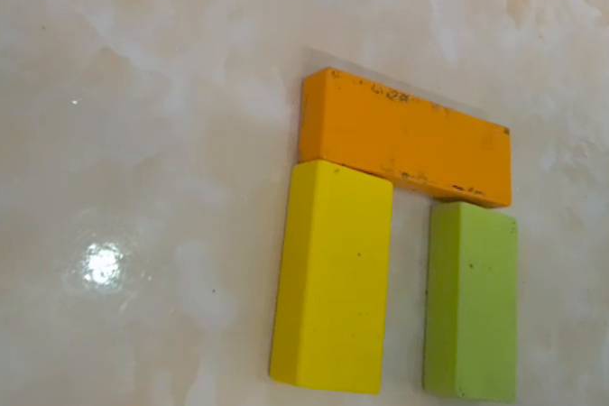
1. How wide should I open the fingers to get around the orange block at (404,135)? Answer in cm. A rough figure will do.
Around 3cm across.
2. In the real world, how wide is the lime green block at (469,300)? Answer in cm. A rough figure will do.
Just about 3cm.
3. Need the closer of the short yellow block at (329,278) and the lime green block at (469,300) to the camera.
The short yellow block is the nearer one.
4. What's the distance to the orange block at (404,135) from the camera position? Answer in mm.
Estimated at 199mm.
